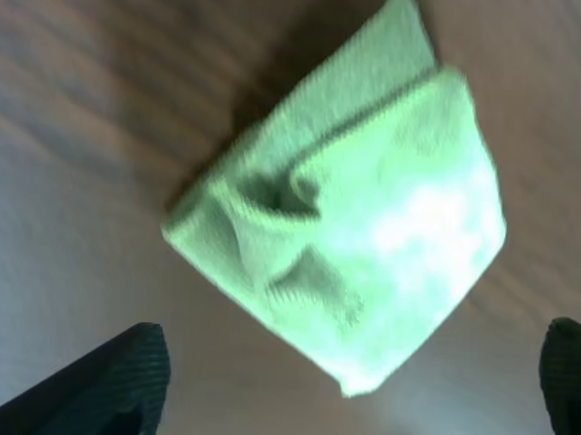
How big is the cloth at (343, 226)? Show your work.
Actual size ≈ 12.8 cm
Edge pixels: (255, 315), (471, 100)
Size in the image = sqrt((471 - 255)^2 + (315 - 100)^2) = 305 px
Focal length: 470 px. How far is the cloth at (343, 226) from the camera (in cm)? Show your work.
Depth = focal length * actual size / size in the image = 470 * 12.8 / 305 = 19.7 cm
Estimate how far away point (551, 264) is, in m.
0.375
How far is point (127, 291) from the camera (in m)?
0.190
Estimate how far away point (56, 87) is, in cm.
15.9
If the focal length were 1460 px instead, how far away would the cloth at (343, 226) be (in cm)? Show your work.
Depth = focal length * actual size / size in the image = 1460 * 12.8 / 305 = 61.3 cm
